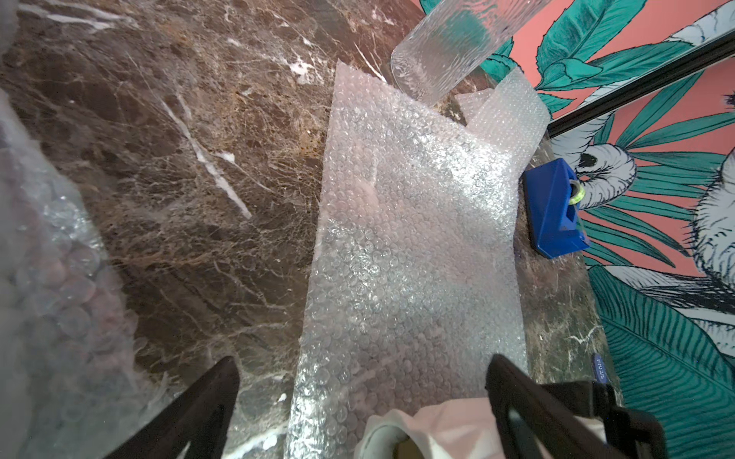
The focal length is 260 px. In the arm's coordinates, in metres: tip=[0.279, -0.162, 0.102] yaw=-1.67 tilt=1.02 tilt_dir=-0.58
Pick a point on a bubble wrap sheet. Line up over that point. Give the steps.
Bubble wrap sheet: pixel (414, 303)
Where the gripper would land: (274, 354)
Offset right in the picture ≈ 0.128 m
Offset up in the picture ≈ 0.036 m
Picture right, in the arm's axes = (cos(yaw), sin(yaw)) = (cos(-1.67), sin(-1.67)) = (-0.099, -0.995)
Picture up, in the arm's axes = (-sin(yaw), cos(yaw)) = (0.995, -0.099)
Move = offset right · picture right + offset up · picture up = 0.128 · (-0.099, -0.995) + 0.036 · (0.995, -0.099) = (0.023, -0.131) m
Goal = tip + move = (0.279, -0.162) + (0.023, -0.131) = (0.302, -0.293) m
Distance to move = √(0.023² + (-0.131)²) = 0.133 m
Lined up to begin with (within 0.02 m)? 0.133 ≥ 0.02, so no
